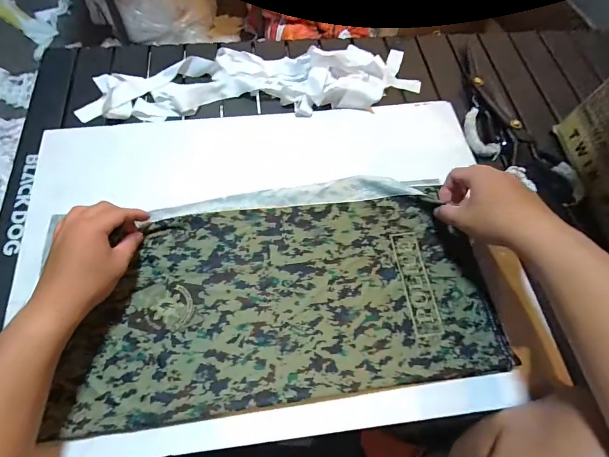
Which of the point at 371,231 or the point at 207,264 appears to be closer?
the point at 207,264

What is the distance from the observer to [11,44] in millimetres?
1146

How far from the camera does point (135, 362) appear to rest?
14.11 inches

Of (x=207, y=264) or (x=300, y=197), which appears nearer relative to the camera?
(x=207, y=264)

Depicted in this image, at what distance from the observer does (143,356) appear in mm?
362

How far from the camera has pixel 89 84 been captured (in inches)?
20.65

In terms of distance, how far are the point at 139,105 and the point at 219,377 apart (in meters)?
0.409

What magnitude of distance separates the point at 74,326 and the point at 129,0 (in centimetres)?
114.7

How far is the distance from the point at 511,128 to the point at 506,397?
385 millimetres

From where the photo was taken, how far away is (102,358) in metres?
0.354

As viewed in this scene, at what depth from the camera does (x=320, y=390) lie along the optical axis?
1.171 feet

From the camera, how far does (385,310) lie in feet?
1.358

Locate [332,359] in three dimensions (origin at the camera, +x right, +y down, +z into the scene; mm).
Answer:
(29, 145, 384)

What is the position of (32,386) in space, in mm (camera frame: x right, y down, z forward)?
(-232, 135, 276)

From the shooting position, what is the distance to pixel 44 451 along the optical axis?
31.0 cm

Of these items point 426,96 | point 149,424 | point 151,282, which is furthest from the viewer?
point 426,96

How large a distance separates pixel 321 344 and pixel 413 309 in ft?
0.388

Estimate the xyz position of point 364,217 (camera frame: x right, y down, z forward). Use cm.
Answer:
(7.8, -1.5, 46.5)

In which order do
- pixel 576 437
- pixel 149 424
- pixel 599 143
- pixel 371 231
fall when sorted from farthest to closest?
pixel 599 143 → pixel 371 231 → pixel 149 424 → pixel 576 437

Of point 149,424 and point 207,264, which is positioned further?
point 207,264

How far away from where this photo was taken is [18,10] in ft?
3.928

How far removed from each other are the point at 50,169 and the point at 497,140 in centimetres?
65.5

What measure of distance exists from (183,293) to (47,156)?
0.287 metres
